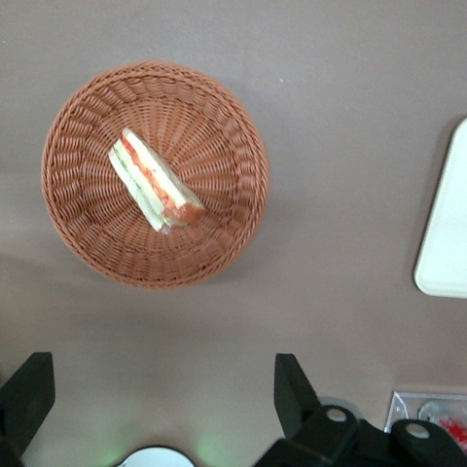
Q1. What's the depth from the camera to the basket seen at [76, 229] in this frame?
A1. 52.3 centimeters

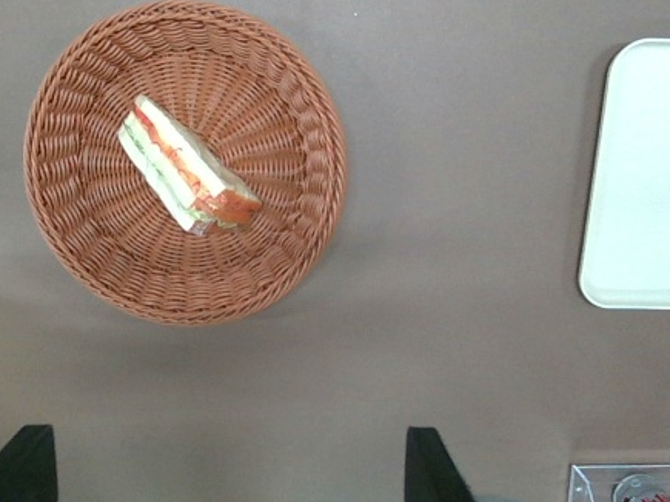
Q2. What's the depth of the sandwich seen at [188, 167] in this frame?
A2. 48.9 centimeters

